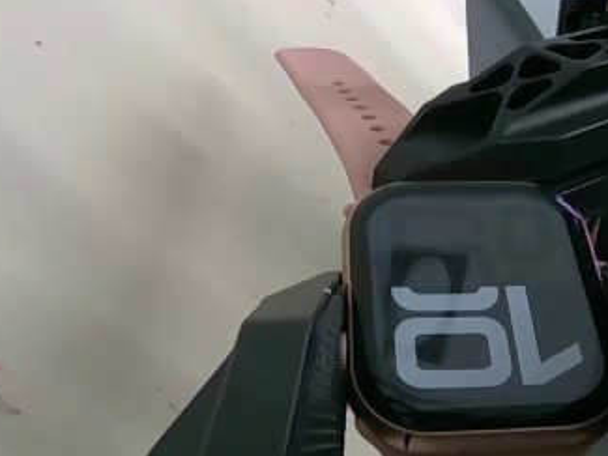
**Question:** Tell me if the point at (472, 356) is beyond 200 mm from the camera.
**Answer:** no

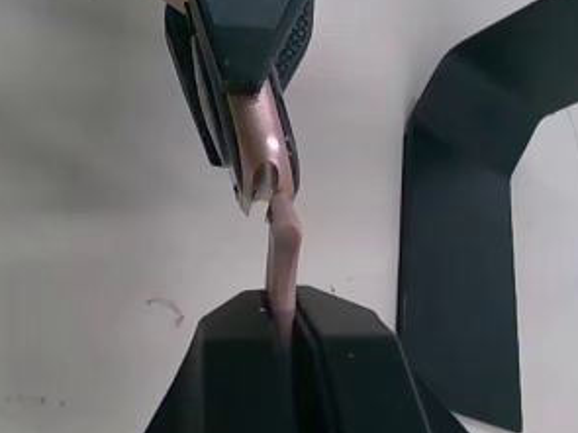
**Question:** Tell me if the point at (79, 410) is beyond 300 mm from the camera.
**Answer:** no

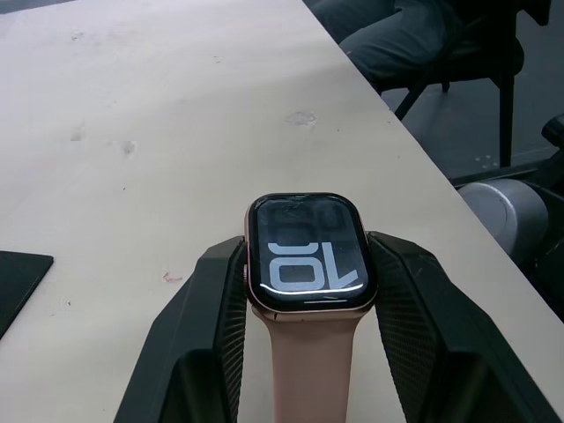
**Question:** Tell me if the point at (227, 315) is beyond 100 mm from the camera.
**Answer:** no

